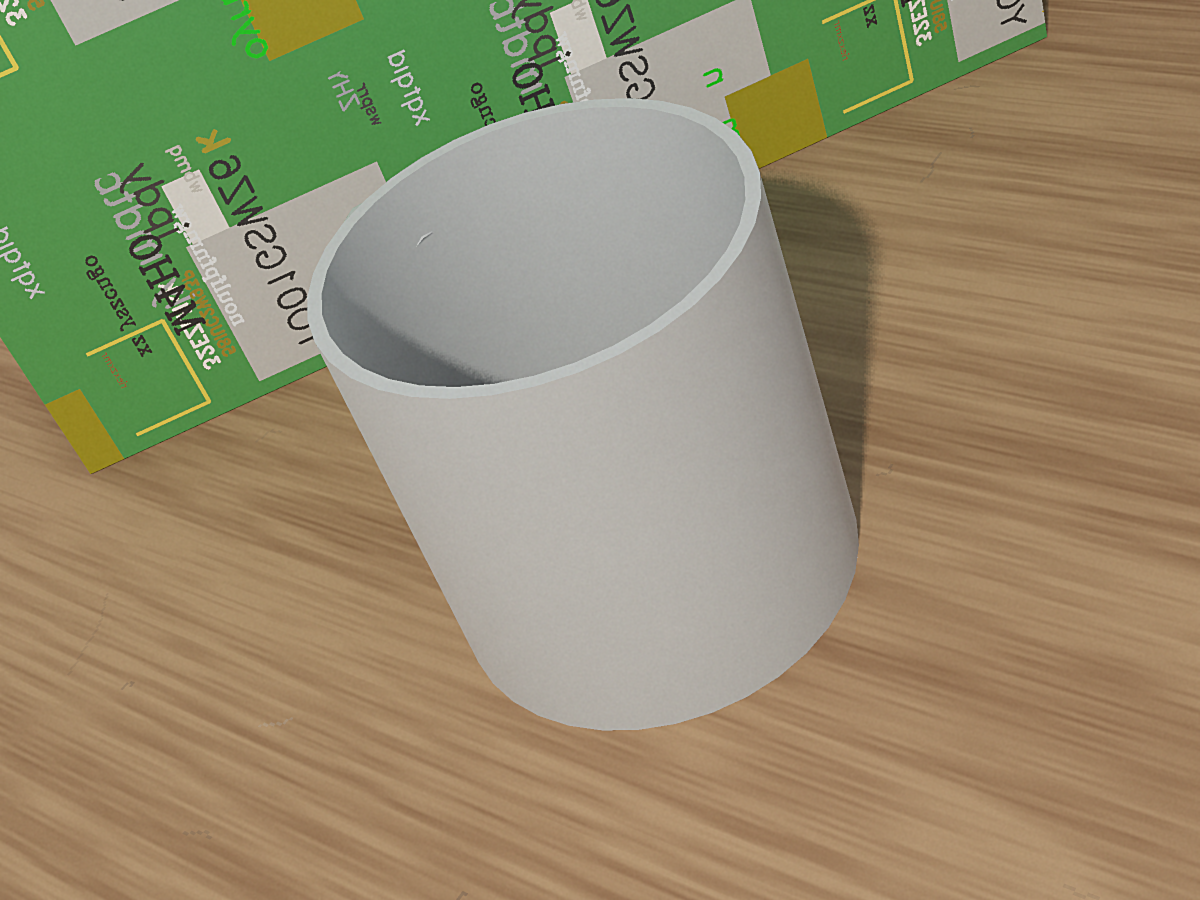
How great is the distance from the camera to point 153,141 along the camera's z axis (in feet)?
1.471

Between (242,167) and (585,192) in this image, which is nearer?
(585,192)

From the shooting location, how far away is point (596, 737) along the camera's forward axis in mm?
378

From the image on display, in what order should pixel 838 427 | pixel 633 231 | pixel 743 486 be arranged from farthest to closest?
pixel 838 427, pixel 633 231, pixel 743 486

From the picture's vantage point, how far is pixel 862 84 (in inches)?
19.95

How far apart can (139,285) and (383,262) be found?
117 millimetres

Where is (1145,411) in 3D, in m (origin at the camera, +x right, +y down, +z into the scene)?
(0.121, -0.009, 0.401)

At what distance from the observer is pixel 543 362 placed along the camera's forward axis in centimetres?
41.9

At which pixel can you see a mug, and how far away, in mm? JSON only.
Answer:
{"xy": [620, 463], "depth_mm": 328}

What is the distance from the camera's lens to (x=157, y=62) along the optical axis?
437 mm

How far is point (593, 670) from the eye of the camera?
0.365m

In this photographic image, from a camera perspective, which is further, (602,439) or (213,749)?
(213,749)

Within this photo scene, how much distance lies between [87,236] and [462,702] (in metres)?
0.159

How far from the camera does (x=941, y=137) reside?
498 millimetres

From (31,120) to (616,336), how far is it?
0.151m

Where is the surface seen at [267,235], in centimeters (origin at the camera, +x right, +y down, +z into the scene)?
(-8.7, -5.6, 47.3)

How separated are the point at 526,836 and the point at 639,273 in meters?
0.126

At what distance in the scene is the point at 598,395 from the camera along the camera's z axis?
0.317 m
